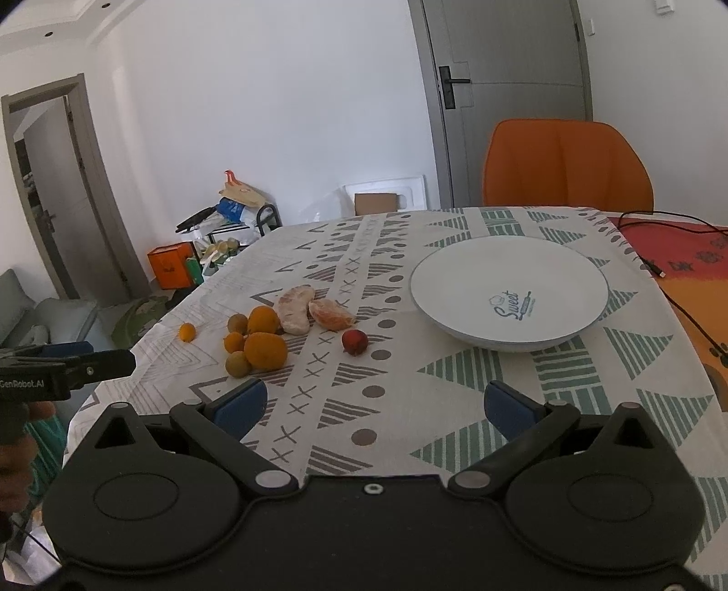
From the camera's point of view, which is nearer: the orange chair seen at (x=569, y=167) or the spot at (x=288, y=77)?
Between the spot at (x=288, y=77) and the orange chair seen at (x=569, y=167), the nearer to the camera turns out to be the orange chair seen at (x=569, y=167).

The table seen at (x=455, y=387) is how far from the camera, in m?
Along the camera's viewing axis, the table seen at (x=455, y=387) is 0.269 m out.

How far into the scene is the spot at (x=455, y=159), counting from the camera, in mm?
Looking through the camera, the spot at (x=455, y=159) is about 1654 mm away.

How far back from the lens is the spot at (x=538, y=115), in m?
The spot at (x=538, y=115) lies at roughly 1.408 m from the camera.

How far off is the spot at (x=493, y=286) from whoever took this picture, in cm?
The spot at (x=493, y=286) appears at a camera distance of 37.2 cm.

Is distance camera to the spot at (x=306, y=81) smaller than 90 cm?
No.

